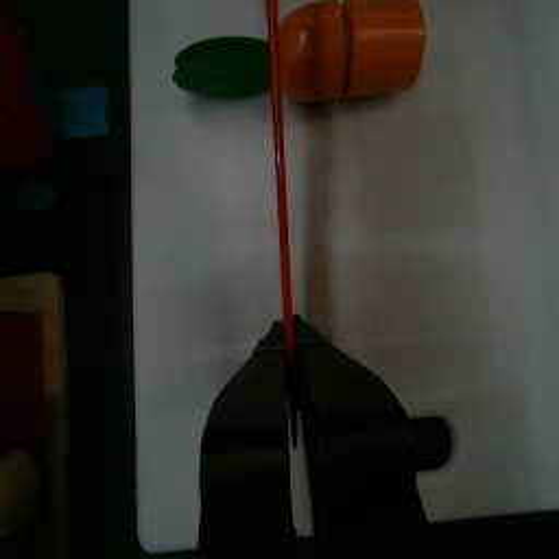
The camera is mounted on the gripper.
Q: Find the real distance, not the image one, between the carrot at column 357, row 49 and the spot at pixel column 295, row 241.
[a] 147 millimetres
[b] 419 millimetres
[c] 248 millimetres
[d] 87 millimetres
A: [d]
Q: Looking at this photo, what's the depth of the carrot at column 357, row 49?
[a] 118 millimetres
[b] 185 millimetres
A: [b]
Q: is the camera less than 100 millimetres away from the spot at pixel column 332, row 278
[a] No
[b] Yes
A: [a]
Q: i need the depth for the spot at pixel column 295, row 241
[a] 210 millimetres
[b] 428 millimetres
A: [a]
Q: Now find how far the spot at pixel column 127, row 457 is from the spot at pixel column 448, row 180.
[a] 348 millimetres
[b] 235 millimetres
A: [b]
Q: How far is the spot at pixel column 509, row 129 from me, looking through this camera?
[a] 224 millimetres
[b] 373 millimetres
A: [a]
Q: What's the camera's distance to the spot at pixel column 302, row 22?
[a] 185 millimetres
[b] 286 millimetres
A: [a]
Q: Quick one: depth of the spot at pixel column 127, row 457?
[a] 115 millimetres
[b] 198 millimetres
A: [b]
